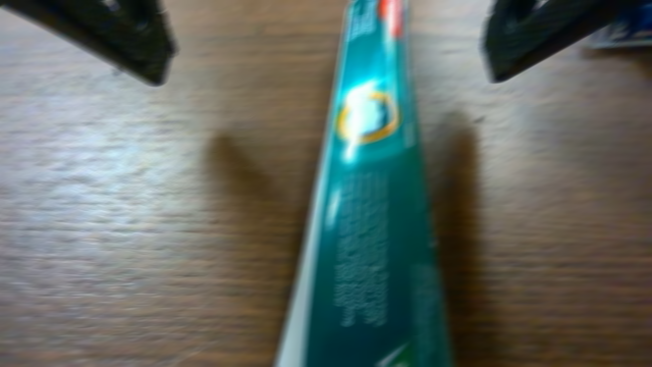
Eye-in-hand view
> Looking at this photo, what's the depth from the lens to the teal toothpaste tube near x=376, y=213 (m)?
0.064 m
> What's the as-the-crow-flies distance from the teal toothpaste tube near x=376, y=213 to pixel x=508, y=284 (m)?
0.034 m
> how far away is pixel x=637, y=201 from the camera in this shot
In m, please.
0.081 m
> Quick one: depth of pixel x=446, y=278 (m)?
0.072 m
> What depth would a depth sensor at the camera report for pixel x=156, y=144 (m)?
0.102 m
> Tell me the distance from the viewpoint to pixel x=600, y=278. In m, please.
0.070 m
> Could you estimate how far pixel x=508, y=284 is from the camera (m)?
0.071 m
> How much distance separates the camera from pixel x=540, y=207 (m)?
0.081 m
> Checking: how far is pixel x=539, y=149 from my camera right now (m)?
0.092 m
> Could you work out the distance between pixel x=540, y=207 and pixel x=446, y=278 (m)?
0.032 m
